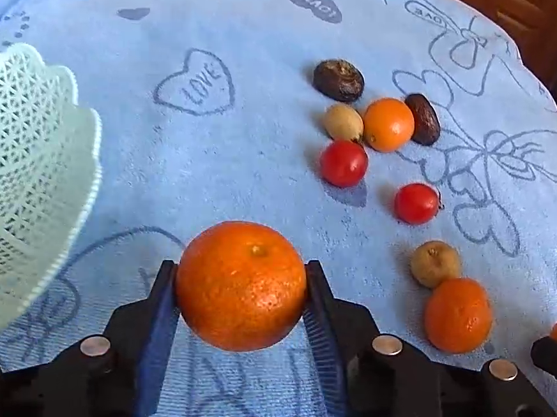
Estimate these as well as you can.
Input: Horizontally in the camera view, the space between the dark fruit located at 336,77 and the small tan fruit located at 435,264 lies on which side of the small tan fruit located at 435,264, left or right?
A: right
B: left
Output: B
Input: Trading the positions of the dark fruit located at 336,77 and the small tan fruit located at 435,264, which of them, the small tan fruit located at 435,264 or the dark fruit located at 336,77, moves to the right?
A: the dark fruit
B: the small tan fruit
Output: A
